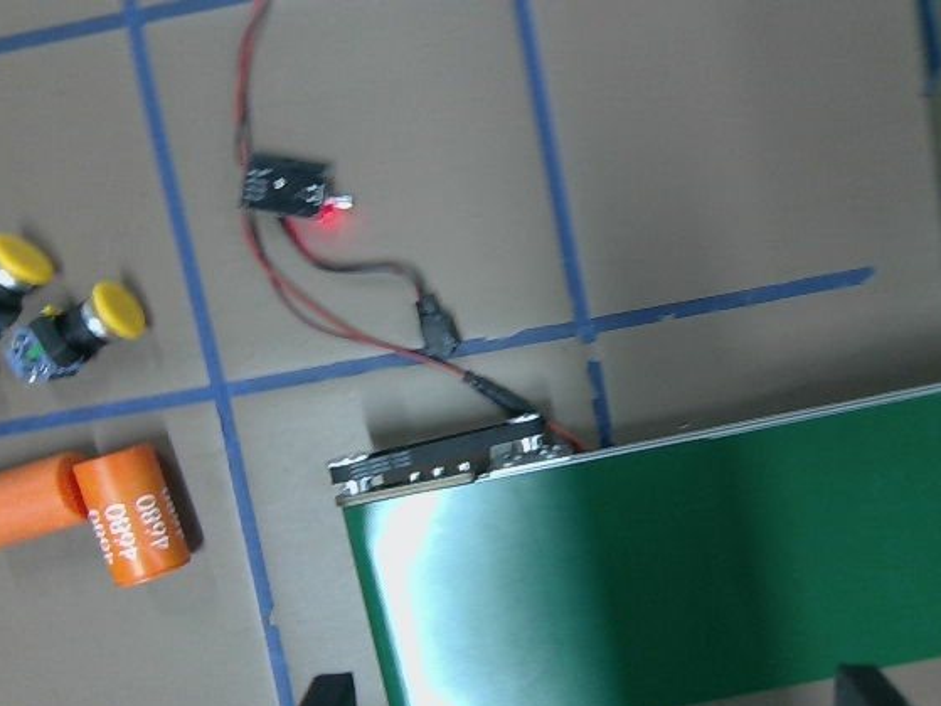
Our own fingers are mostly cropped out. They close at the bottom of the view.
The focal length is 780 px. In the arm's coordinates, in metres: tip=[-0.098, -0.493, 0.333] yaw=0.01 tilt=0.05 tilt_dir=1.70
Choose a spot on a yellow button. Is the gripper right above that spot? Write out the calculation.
Yellow button: pixel (116, 307)
Going straight down, the gripper lands at: (557, 476)
Gap right in the picture ≈ -0.268 m
Gap up in the picture ≈ 0.102 m
Picture right, in the arm's axes = (cos(yaw), sin(yaw)) = (cos(0.01), sin(0.01)) = (1.000, 0.010)
Picture up, in the arm's axes = (-sin(yaw), cos(yaw)) = (-0.010, 1.000)
Move = gap right · picture right + gap up · picture up = -0.268 · (1.000, 0.010) + 0.102 · (-0.010, 1.000) = (-0.269, 0.099) m
Goal = tip + move = (-0.098, -0.493) + (-0.269, 0.099) = (-0.367, -0.394) m
Length of the move = √((-0.269)² + 0.099²) = 0.287 m
Lined up (within 0.02 m)? 0.287 ≥ 0.02, so no
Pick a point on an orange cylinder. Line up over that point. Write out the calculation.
Orange cylinder: pixel (125, 489)
Going straight down, the gripper lands at: (557, 476)
Gap right in the picture ≈ -0.262 m
Gap up in the picture ≈ -0.009 m
Picture right, in the arm's axes = (cos(yaw), sin(yaw)) = (cos(0.01), sin(0.01)) = (1.000, 0.010)
Picture up, in the arm's axes = (-sin(yaw), cos(yaw)) = (-0.010, 1.000)
Move = gap right · picture right + gap up · picture up = -0.262 · (1.000, 0.010) + (-0.009) · (-0.010, 1.000) = (-0.262, -0.012) m
Goal = tip + move = (-0.098, -0.493) + (-0.262, -0.012) = (-0.360, -0.505) m
Length of the move = √((-0.262)² + (-0.012)²) = 0.262 m
Lined up before the move (within 0.02 m)? 0.262 ≥ 0.02, so no
